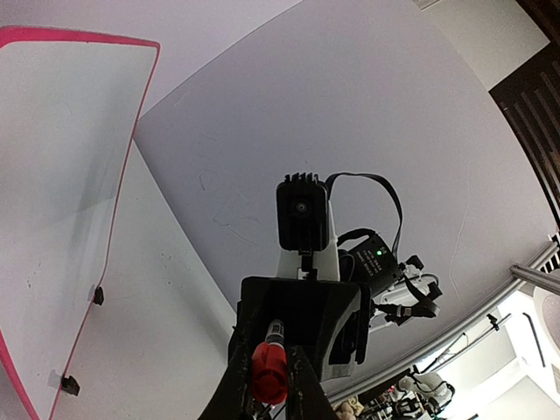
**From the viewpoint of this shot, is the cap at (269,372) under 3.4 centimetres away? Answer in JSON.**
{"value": false}

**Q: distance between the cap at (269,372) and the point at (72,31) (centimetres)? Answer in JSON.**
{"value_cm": 16.1}

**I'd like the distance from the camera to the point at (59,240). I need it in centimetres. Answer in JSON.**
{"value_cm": 18.6}

